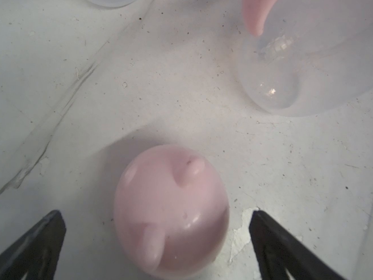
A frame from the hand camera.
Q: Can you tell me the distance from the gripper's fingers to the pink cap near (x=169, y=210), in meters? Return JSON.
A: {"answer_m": 0.015}
